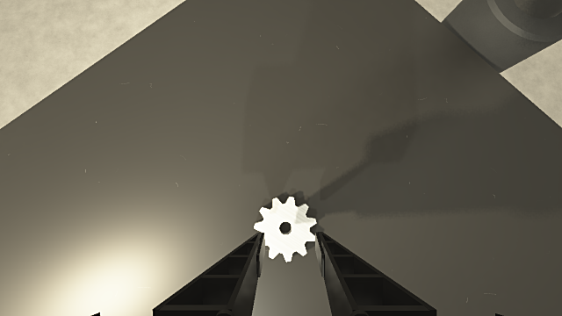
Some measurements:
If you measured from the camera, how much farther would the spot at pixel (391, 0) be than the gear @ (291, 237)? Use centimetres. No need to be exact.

5 cm

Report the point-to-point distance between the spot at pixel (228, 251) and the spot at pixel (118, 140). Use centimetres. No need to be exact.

12 cm

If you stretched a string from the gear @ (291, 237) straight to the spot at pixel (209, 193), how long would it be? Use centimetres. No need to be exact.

7 cm

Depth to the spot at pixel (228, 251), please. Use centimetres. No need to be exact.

16 cm

